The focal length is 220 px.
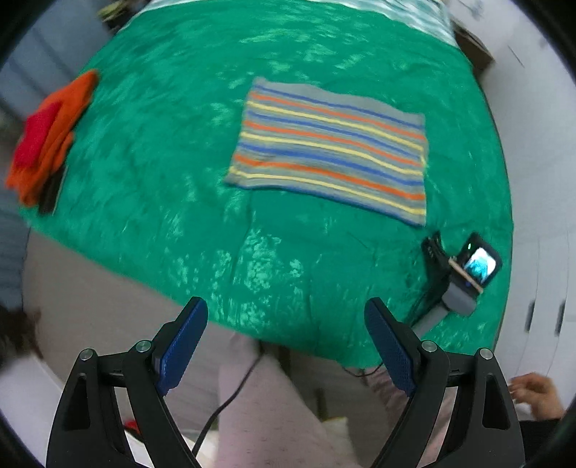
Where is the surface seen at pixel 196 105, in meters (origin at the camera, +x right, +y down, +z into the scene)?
(-0.202, -0.288, 0.405)

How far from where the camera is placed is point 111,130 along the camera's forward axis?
0.393m

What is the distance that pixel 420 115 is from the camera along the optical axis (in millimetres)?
410

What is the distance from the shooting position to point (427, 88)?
435 mm

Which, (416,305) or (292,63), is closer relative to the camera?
(416,305)

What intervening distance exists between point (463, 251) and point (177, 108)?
2.066ft

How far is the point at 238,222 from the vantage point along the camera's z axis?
36.1 cm

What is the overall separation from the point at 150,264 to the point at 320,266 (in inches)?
11.79

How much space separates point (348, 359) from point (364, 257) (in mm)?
182

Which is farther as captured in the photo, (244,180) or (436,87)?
(436,87)

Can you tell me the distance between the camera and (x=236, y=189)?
371mm

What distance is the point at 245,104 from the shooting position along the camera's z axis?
405 mm

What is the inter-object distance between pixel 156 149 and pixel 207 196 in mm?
176

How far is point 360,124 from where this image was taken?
1.308ft

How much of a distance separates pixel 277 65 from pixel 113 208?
501mm

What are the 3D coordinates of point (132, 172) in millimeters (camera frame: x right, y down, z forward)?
(-329, -132, 373)

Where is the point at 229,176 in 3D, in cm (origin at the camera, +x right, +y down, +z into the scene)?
(-10.3, -10.2, 37.3)

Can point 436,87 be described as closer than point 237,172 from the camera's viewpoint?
No

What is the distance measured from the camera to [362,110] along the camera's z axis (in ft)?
1.320

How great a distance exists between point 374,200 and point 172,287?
15.30 inches

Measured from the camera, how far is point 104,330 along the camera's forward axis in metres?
0.794
